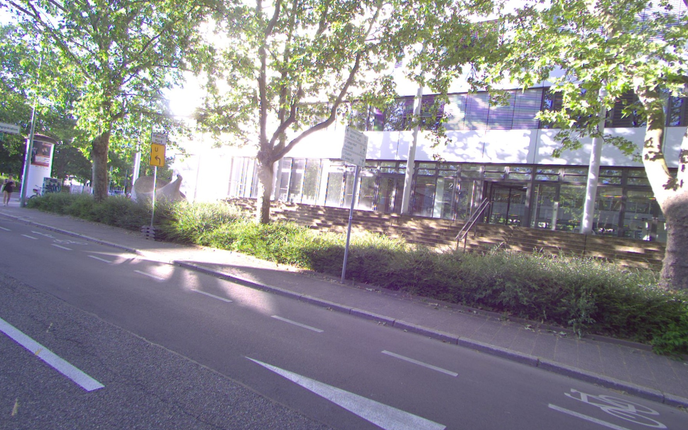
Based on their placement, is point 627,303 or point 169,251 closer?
point 627,303

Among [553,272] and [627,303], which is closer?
[627,303]

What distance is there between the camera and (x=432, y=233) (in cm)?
1608

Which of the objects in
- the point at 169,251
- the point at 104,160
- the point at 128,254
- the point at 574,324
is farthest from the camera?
the point at 104,160

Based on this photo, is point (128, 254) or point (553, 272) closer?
point (553, 272)

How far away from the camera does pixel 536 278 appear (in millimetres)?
7590

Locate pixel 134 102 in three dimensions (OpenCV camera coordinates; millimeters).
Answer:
(-11138, -5748, 20569)

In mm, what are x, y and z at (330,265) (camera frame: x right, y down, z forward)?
(-333, 1248, 9747)

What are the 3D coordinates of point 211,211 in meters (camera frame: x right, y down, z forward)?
(-4.58, -0.11, 13.31)

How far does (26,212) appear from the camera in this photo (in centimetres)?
1777

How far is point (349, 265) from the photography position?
955 cm

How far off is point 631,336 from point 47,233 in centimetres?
1605

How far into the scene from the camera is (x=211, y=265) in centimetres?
983

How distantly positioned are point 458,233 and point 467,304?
824 cm

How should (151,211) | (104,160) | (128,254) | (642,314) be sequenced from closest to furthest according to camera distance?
1. (642,314)
2. (128,254)
3. (151,211)
4. (104,160)

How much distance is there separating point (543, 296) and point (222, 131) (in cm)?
969

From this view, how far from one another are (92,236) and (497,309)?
40.8 feet

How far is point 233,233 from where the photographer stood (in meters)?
11.8

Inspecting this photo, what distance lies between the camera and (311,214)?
65.1ft

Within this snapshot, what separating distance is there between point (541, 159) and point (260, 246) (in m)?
14.9

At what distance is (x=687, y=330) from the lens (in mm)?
6062

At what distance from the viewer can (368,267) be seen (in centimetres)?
925

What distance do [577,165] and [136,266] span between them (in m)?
18.7
